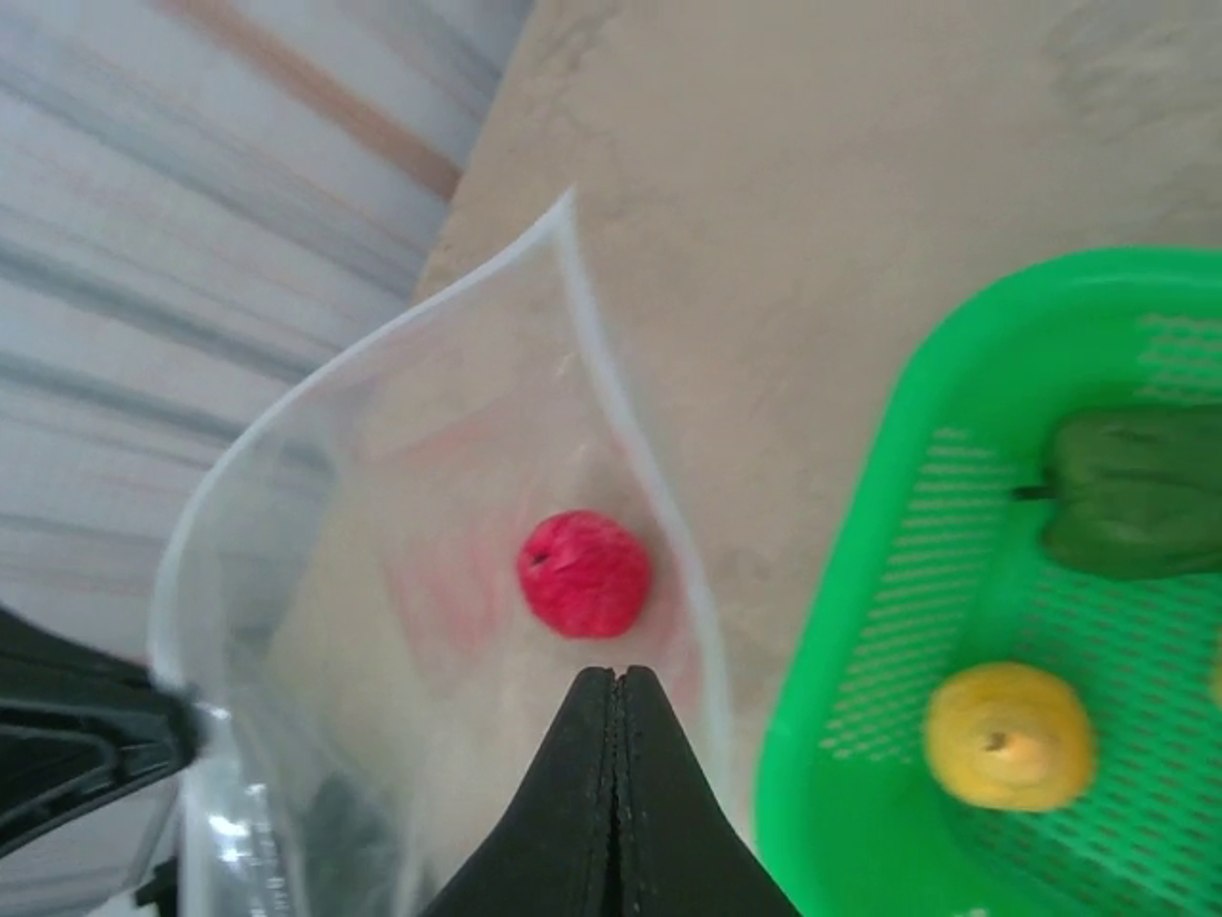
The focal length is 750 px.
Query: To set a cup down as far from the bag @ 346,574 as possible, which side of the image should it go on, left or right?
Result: right
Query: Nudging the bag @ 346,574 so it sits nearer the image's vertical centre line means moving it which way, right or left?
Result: right
